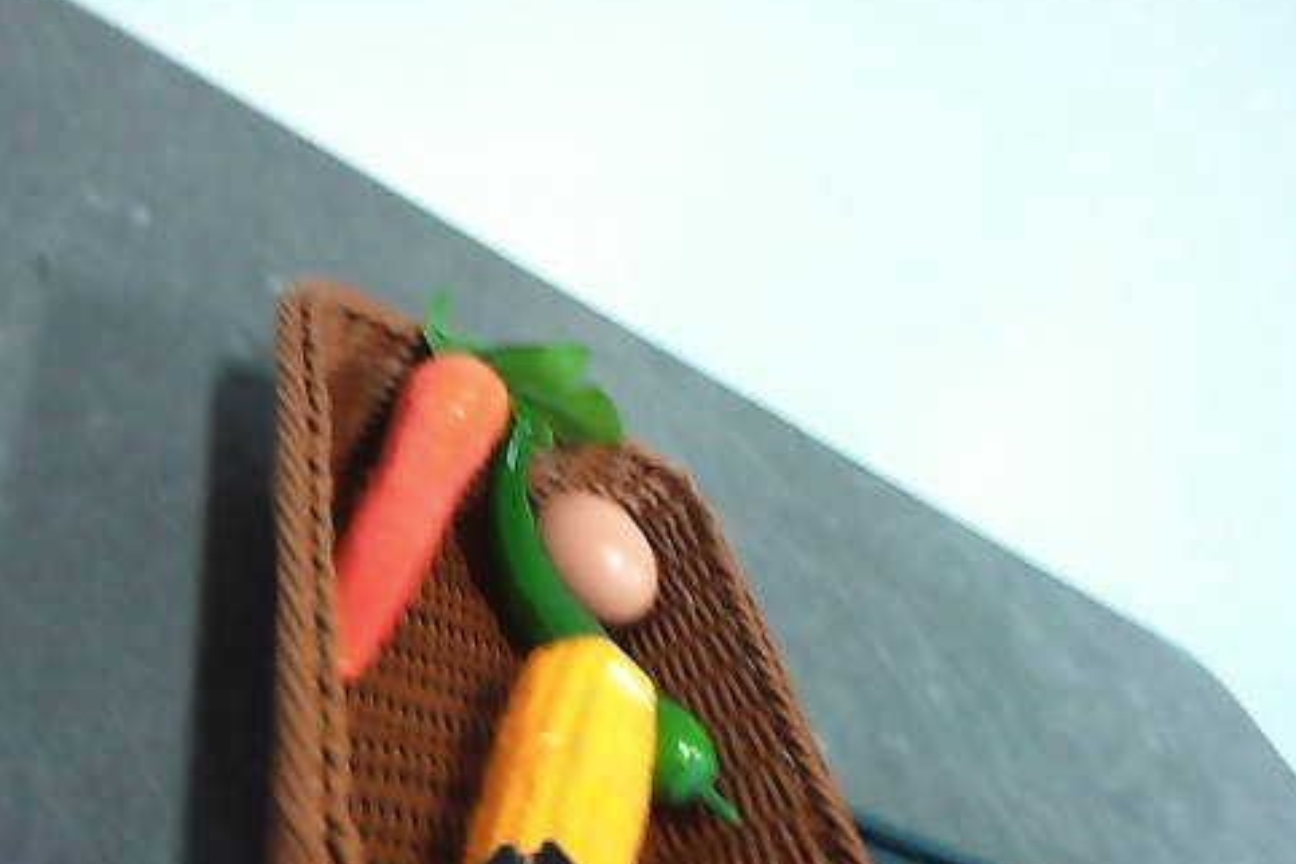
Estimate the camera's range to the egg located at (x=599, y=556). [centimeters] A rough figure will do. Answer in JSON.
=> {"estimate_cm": 46}
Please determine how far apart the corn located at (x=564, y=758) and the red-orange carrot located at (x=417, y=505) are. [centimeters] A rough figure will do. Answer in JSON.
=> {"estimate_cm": 10}
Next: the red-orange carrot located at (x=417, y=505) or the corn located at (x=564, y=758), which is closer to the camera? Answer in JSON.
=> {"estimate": "corn"}
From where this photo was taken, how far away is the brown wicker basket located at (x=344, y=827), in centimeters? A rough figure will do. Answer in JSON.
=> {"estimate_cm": 25}
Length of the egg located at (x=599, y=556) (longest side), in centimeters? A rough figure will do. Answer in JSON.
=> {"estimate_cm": 6}
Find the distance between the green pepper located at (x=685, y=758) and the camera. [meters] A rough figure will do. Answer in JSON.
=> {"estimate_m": 0.39}
